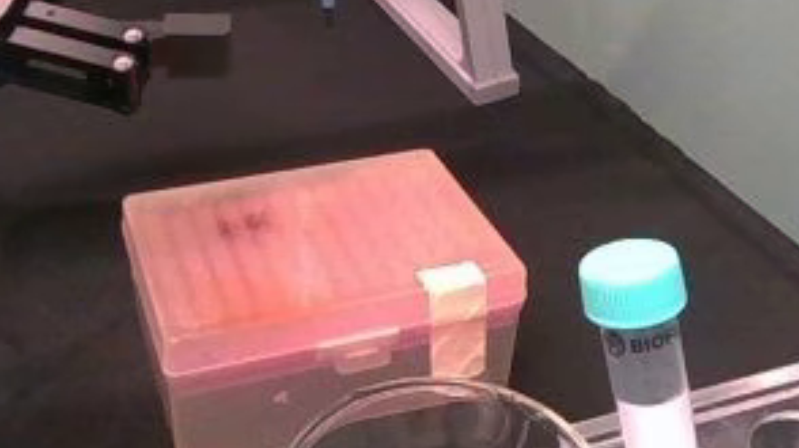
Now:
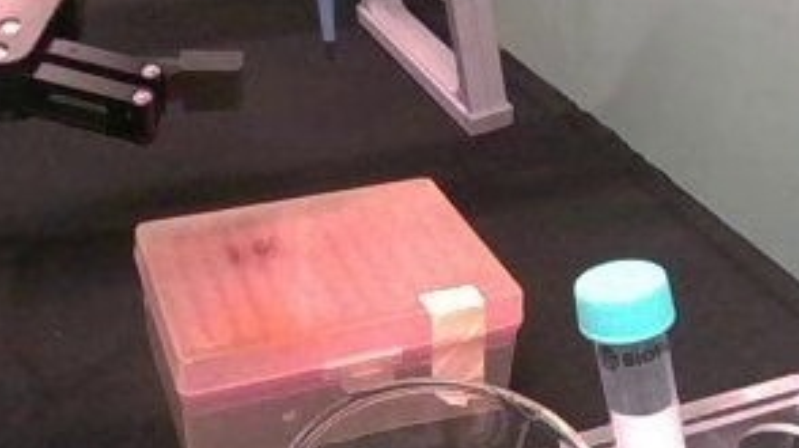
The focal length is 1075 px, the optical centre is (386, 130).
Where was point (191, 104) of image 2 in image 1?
[176, 71]
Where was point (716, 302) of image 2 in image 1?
[729, 281]
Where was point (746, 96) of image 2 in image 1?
[759, 66]
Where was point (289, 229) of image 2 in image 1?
[282, 202]
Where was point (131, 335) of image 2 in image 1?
[120, 310]
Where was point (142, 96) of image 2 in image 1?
[123, 61]
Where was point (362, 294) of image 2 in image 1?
[358, 270]
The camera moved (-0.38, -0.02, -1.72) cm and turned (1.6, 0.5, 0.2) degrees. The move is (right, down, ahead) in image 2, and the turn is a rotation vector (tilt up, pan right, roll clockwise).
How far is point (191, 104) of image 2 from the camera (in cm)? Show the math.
In image 1: (176, 71)
Lens distortion: small
With the camera's turn undone = (176, 71) rotated by (-1.6, -0.5, -0.2) degrees = (166, 102)
Disparity in x = 166 - 191 = -25 px
Pixels from centre = 166 - 386 = -220 px
Depth = (focal length × move right - pixels from centre × move ahead) / disparity = (1075 × (-0.38) - (-220) × (-1.72)) / (-25) = (-408.5 - 378.4) / (-25) = -786.9 / (-25) = 31.5 cm
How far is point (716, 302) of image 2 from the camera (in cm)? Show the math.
In image 1: (729, 281)
Lens distortion: small
With the camera's turn undone = (729, 281) rotated by (-1.6, -0.5, -0.2) degrees = (721, 310)
Disparity in y = 310 - 302 = 8 px, too small to triangulate
Depth ≈ 44.3 cm
